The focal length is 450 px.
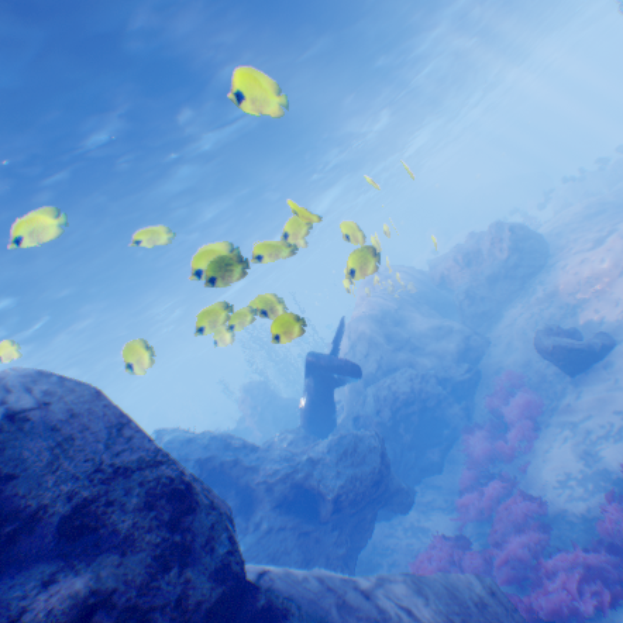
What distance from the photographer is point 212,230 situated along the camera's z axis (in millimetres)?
26365

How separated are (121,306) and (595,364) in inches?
987

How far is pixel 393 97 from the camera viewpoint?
26.1m

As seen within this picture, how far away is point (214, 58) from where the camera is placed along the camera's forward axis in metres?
13.3

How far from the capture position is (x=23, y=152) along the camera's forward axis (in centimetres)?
1212

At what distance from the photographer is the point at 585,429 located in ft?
37.3

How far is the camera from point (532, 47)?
36910 mm

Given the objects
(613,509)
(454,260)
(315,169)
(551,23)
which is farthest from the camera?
(551,23)

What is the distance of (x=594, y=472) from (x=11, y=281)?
19631 millimetres

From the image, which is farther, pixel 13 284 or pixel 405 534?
pixel 13 284

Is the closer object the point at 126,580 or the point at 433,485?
the point at 126,580

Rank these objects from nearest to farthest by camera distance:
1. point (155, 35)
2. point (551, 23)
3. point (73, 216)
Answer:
1. point (155, 35)
2. point (73, 216)
3. point (551, 23)

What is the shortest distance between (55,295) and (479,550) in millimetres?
19440

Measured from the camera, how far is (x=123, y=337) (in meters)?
34.8

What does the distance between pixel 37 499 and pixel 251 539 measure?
8044 mm

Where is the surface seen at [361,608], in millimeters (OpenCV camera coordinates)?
(672, 3824, 5835)

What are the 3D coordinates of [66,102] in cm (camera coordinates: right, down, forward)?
(-588, -511, 1148)

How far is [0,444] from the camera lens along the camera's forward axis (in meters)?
4.30

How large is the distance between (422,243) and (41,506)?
61.1m

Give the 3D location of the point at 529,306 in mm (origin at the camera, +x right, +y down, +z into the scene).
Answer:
(8565, -201, 16947)

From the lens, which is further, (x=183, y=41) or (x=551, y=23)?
(x=551, y=23)

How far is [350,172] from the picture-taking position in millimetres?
34842

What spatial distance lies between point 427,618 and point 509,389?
1130 cm
